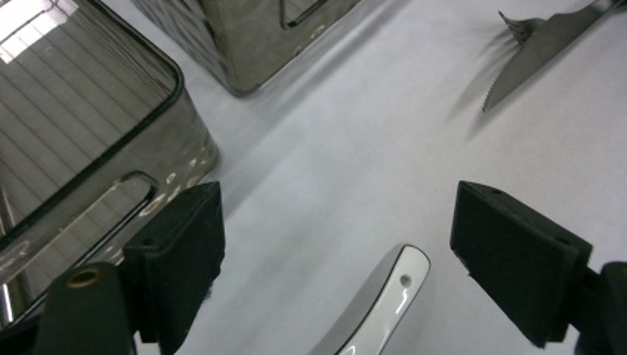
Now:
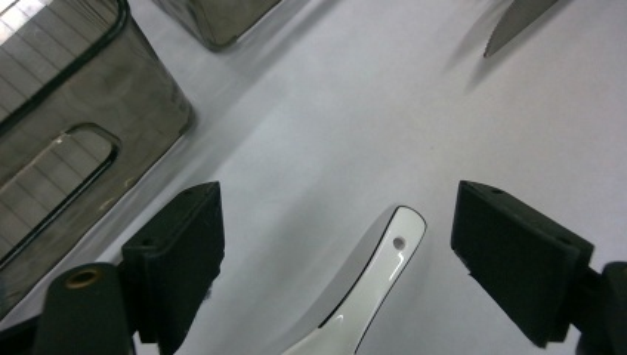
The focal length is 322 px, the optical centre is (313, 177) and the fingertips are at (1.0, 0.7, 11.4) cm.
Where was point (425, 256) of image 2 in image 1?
[429, 293]
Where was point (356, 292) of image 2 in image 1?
[366, 326]
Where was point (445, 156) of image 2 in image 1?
[448, 198]
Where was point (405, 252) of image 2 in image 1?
[411, 289]
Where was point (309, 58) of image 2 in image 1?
[324, 105]
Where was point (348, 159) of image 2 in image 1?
[358, 199]
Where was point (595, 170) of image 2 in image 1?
[585, 215]
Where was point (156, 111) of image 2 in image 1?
[190, 156]
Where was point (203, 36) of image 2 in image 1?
[229, 84]
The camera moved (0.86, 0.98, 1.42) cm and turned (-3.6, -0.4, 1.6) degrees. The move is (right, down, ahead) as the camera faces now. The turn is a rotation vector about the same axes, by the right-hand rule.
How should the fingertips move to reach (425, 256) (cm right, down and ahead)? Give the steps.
Same point in image 1: (429, 293)
Lens distortion: small
Without the rotation = (429, 293) rotated by (3.6, 0.4, -1.6) degrees = (432, 268)
Shift in y = 268 − 256 = 12 px
Pixels from centre = 268 − 177 = 91 px
Depth = (focal length × move down − pixels from centre × move ahead) ÷ shift = (322 × 0.98 − 91 × 1.42) ÷ 12 = (315.56 − 129.22) ÷ 12 = 186.34 ÷ 12 = 15.5 cm
Right of the camera = (x − centre x) × depth ÷ focal length = (425 − 313) × 15.5 ÷ 322 = 5.4 cm
Down from the camera = (y − centre y) × depth ÷ focal length = (256 − 177) × 15.5 ÷ 322 = 3.8 cm
Offset = (right, down, depth) − fingertips = (5.4, 3.8, 15.5) − (1.0, 0.7, 11.4) = (4.4, 3.1, 4.1) cm
Is that point where the fingertips would close? no
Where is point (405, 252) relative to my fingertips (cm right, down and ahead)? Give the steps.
Same point in image 1: (411, 289)
Lens distortion: small, but the point shifts too little to triangulate reliably
Estimated depth ≈ 14.7 cm
Right of the camera = (x − centre x) × depth ÷ focal length = (405 − 313) × 14.7 ÷ 322 = 4.2 cm
Down from the camera = (y − centre y) × depth ÷ focal length = (252 − 177) × 14.7 ÷ 322 = 3.4 cm
Offset = (right, down, depth) − fingertips = (4.2, 3.4, 14.7) − (1.0, 0.7, 11.4) = (3.2, 2.7, 3.3) cm
Is that point where the fingertips would close? no
